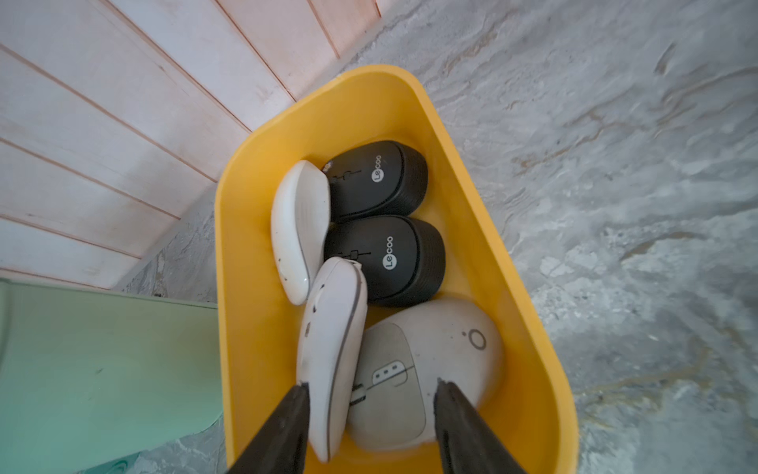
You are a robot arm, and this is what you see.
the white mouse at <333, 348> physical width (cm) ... 3
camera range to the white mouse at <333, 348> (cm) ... 13
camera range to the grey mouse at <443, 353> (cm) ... 13
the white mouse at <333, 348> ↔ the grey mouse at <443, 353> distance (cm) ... 6
